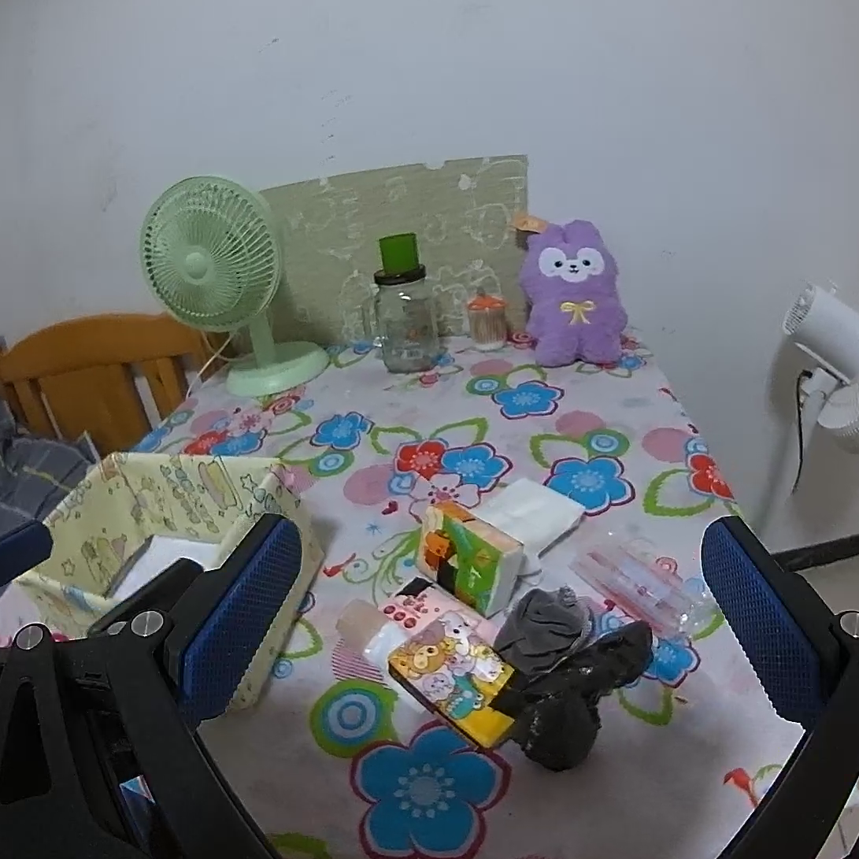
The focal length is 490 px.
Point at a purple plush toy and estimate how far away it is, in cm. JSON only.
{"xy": [567, 269], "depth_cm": 65.3}
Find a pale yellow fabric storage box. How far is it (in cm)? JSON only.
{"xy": [134, 497], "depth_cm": 33.8}
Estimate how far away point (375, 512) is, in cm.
40.8
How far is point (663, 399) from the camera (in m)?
0.548
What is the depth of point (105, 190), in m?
0.675
